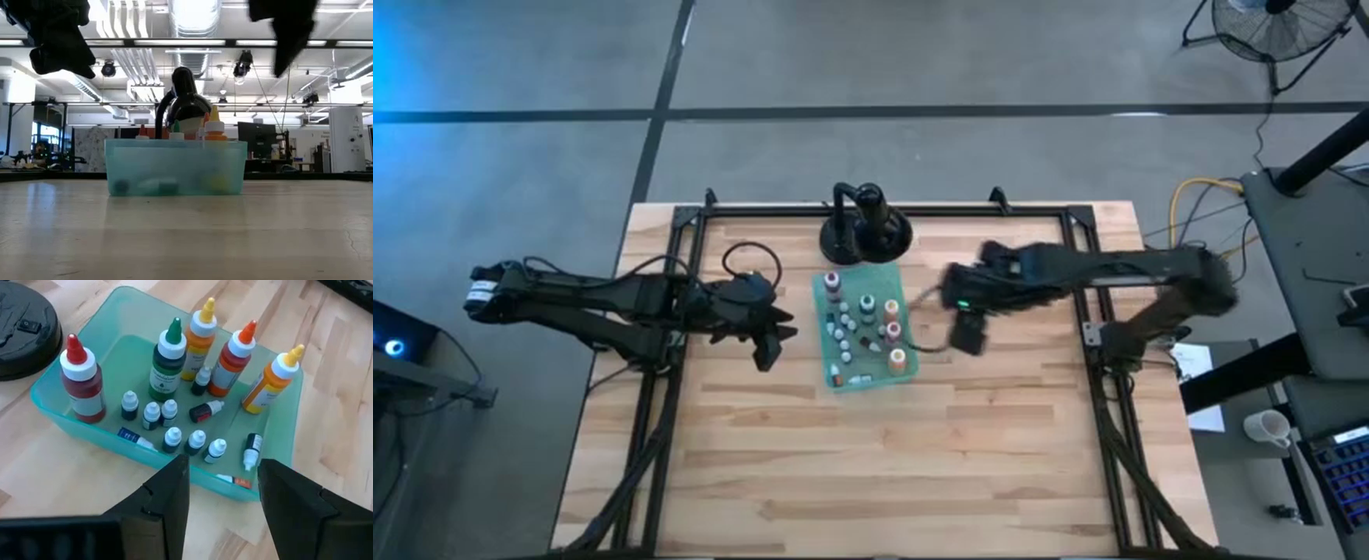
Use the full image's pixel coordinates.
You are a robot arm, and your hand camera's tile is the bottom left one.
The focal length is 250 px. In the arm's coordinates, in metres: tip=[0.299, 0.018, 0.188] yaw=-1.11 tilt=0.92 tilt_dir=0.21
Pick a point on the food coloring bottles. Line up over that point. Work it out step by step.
Food coloring bottles: pixel (201, 381)
Going straight down, the gripper lands at: (160, 527)
Offset right in the picture ≈ 0.031 m
Offset up in the picture ≈ 0.166 m
Picture right, in the arm's axes = (cos(yaw), sin(yaw)) = (cos(-1.11), sin(-1.11)) = (0.445, -0.896)
Picture up, in the arm's axes = (-sin(yaw), cos(yaw)) = (0.896, 0.445)
Move = offset right · picture right + offset up · picture up = 0.031 · (0.445, -0.896) + 0.166 · (0.896, 0.445) = (0.163, 0.046) m
Target = tip + move = (0.299, 0.018) + (0.163, 0.046) = (0.462, 0.064) m
Distance to move = √(0.163² + 0.046²) = 0.169 m
Lined up already (within 0.02 m)? 0.169 ≥ 0.02, so no
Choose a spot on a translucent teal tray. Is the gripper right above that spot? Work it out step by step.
Translucent teal tray: pixel (53, 405)
Going straight down, the gripper lands at: (160, 527)
Offset right in the picture ≈ -0.120 m
Offset up in the picture ≈ 0.098 m
Picture right, in the arm's axes = (cos(yaw), sin(yaw)) = (cos(-1.11), sin(-1.11)) = (0.445, -0.896)
Picture up, in the arm's axes = (-sin(yaw), cos(yaw)) = (0.896, 0.445)
Move = offset right · picture right + offset up · picture up = -0.120 · (0.445, -0.896) + 0.098 · (0.896, 0.445) = (0.034, 0.151) m
Target = tip + move = (0.299, 0.018) + (0.034, 0.151) = (0.333, 0.169) m
Distance to move = √(0.034² + 0.151²) = 0.155 m
Lined up (within 0.02 m)? 0.155 ≥ 0.02, so no
